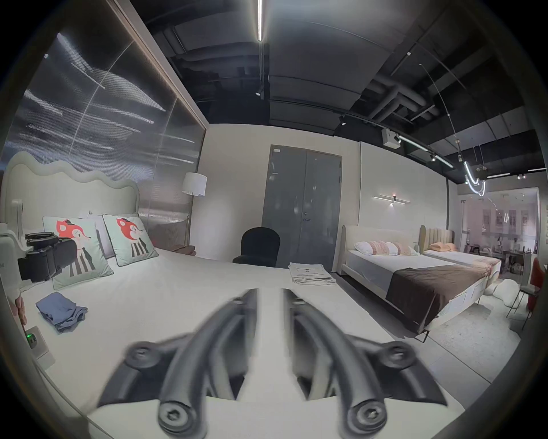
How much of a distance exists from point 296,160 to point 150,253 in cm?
273.3

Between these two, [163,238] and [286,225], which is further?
[286,225]

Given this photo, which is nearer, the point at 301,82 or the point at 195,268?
the point at 195,268

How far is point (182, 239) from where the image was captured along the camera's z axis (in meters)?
2.515

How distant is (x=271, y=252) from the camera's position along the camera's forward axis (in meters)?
1.928

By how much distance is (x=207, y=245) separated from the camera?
279.3 cm

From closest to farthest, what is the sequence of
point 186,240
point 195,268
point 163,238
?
1. point 195,268
2. point 163,238
3. point 186,240

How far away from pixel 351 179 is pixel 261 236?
7.171 feet

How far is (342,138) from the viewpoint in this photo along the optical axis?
2945mm

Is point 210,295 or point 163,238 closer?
point 210,295

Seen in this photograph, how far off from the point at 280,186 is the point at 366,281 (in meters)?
2.111

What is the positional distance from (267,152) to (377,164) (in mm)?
2381

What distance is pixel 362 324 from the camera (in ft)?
1.788

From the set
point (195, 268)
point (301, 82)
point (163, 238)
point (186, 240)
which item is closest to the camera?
point (195, 268)

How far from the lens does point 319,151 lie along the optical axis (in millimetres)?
2926

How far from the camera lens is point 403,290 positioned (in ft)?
3.810

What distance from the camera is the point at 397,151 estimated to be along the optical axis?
3016mm

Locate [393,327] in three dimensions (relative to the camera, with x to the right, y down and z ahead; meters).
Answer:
(1.139, 1.019, 1.043)

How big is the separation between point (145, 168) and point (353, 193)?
3427mm

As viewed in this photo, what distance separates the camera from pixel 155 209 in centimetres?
176.9

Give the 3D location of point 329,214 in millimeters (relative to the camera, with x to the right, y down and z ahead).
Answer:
(1047, -105, 2948)

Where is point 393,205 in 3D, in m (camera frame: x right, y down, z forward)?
(2.648, -0.332, 2.954)

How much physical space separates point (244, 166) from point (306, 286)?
2475mm
